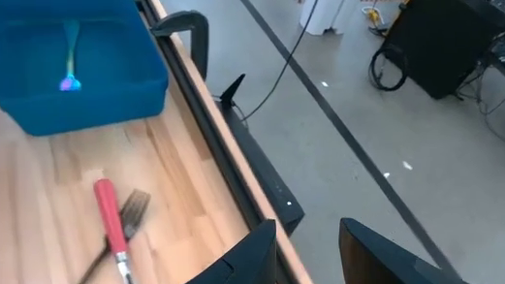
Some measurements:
**how far is the red-handled utensil near (104, 187) off the gripper centerline, left or right in centimetres? Roughly is fine. Tell me briefly.**
21 cm left, more or less.

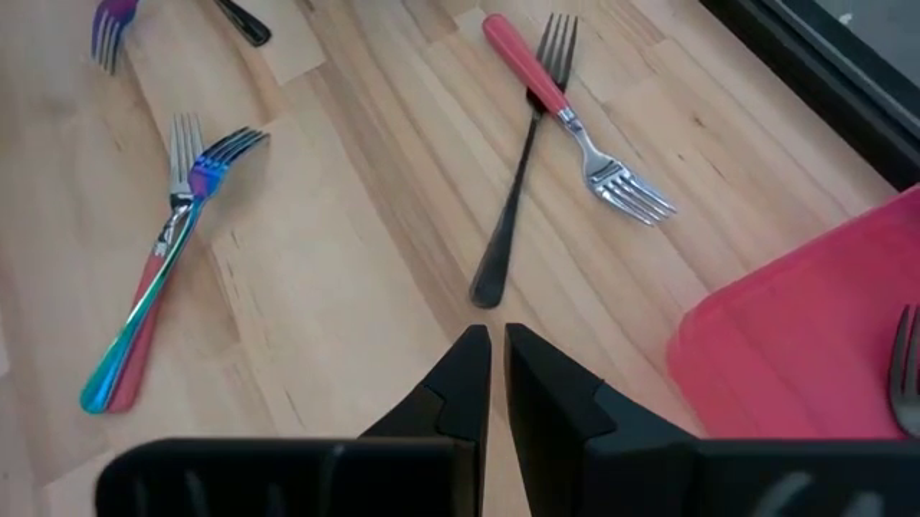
**how far is the dark fork near (902, 372) off the gripper centerline, left or right in centimetres? Roughly is fine. Tell me briefly.**
22 cm right, more or less.

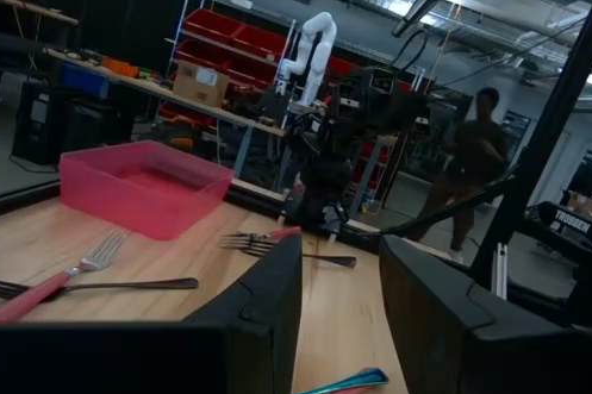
**how far is the red-handled fork near (99, 258) off the gripper centerline, left or right in centimetres? Roughly is fine. Tell me briefly.**
26 cm left, more or less.

